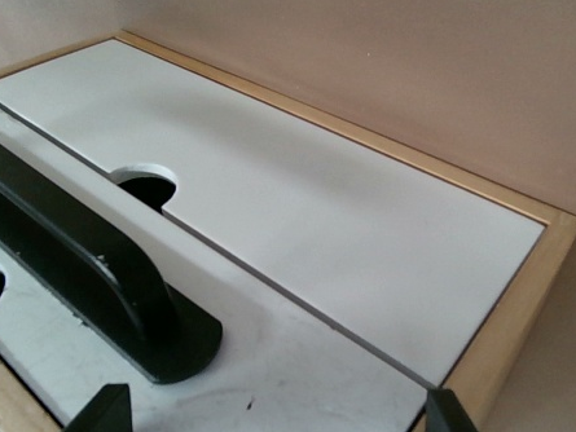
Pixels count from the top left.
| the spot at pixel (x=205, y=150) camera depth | 25.9 cm |
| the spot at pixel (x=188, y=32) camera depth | 32.7 cm |
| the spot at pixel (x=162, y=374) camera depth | 16.0 cm |
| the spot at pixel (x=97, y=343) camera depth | 17.4 cm |
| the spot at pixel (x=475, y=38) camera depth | 19.9 cm |
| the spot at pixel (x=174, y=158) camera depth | 25.5 cm |
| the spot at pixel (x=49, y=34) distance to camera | 46.4 cm |
